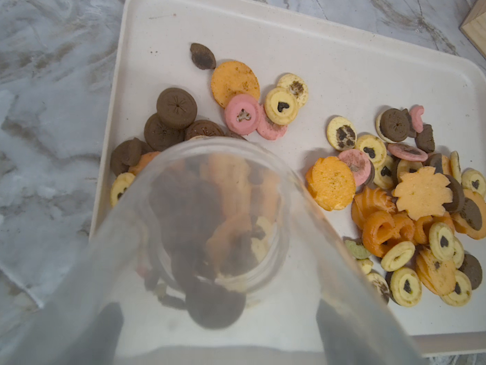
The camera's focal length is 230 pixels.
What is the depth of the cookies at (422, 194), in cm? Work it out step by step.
Actual size ~ 3.8 cm
Edges: (417, 170), (427, 215)
Apparent size = sqrt((427 - 417)**2 + (215 - 170)**2) = 46 px
Distance = focal length * actual size / apparent size = 230 * 3.8 / 46 = 19.0 cm
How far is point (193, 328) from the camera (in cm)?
9.1
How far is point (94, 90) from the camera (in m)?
0.172
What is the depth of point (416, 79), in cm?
24.5
